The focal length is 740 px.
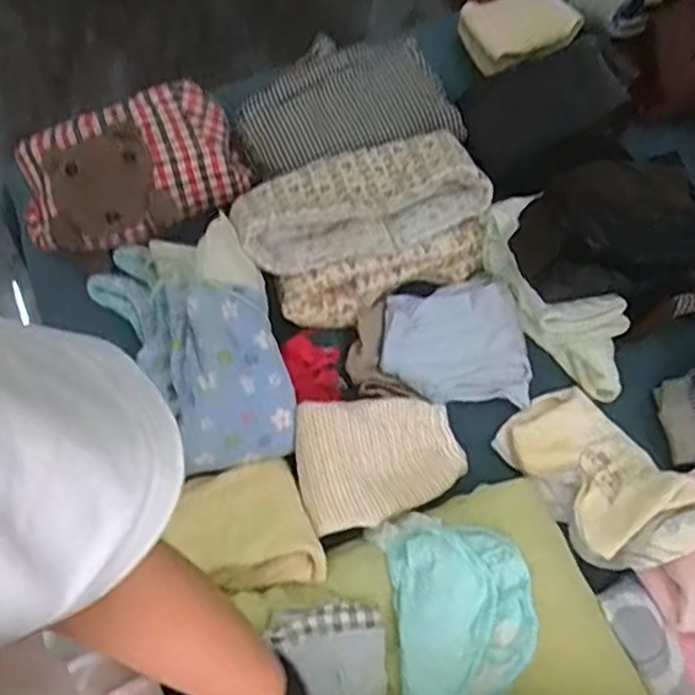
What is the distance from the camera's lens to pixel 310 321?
936mm

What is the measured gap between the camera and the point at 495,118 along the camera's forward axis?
101.4 cm

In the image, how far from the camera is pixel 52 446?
8.75 inches

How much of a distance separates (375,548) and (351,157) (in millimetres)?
500

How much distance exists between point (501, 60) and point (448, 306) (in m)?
0.384

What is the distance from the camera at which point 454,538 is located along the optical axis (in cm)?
74.3

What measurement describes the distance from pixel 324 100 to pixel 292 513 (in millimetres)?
581

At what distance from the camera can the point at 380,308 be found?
3.046 ft

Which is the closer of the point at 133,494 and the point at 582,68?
the point at 133,494

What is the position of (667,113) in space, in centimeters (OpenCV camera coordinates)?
(45.1, -33.0, 104.3)

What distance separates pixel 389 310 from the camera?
920 mm

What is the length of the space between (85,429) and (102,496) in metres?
0.023

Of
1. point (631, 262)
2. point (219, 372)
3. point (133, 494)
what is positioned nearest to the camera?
point (133, 494)

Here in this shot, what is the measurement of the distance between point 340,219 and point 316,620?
18.36 inches

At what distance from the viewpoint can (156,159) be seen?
3.052 ft

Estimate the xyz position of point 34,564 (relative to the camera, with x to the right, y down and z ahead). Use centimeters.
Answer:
(-9.4, 6.5, 22.3)

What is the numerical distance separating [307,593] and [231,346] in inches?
10.69

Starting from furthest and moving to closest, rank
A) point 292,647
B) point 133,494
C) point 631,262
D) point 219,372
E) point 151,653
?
point 631,262 → point 219,372 → point 292,647 → point 151,653 → point 133,494

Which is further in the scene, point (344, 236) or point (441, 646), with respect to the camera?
point (344, 236)

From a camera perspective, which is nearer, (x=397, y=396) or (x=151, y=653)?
(x=151, y=653)

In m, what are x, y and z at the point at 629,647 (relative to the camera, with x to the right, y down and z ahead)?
(0.285, 0.304, 0.749)

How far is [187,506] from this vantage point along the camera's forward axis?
0.811 m

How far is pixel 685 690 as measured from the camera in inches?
29.01
